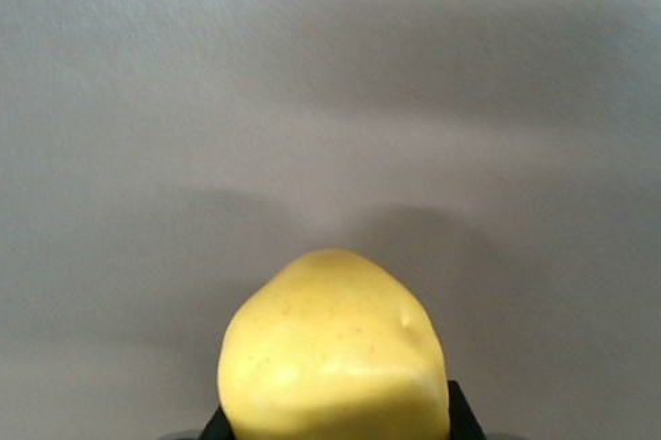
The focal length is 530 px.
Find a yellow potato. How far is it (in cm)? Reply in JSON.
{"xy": [333, 382], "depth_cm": 11.6}
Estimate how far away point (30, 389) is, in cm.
19.3
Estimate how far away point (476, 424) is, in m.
0.131
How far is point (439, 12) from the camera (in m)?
0.145
